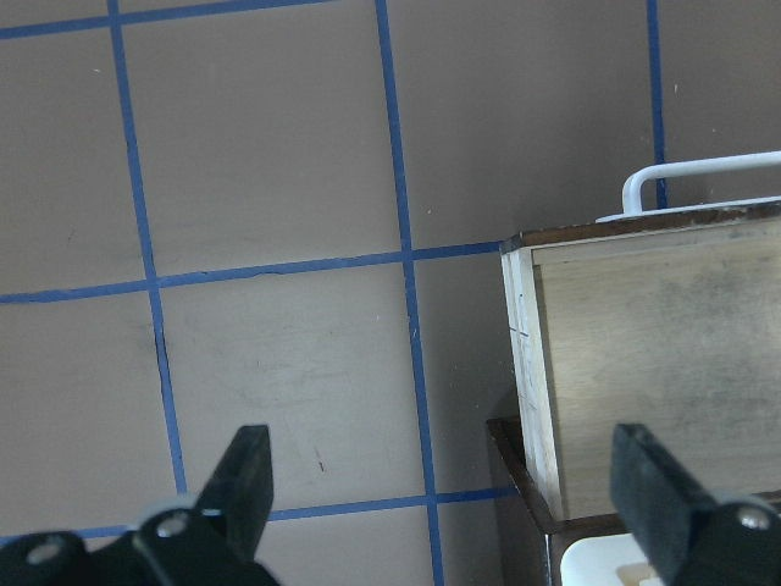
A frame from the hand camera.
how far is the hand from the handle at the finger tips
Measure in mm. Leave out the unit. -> 337
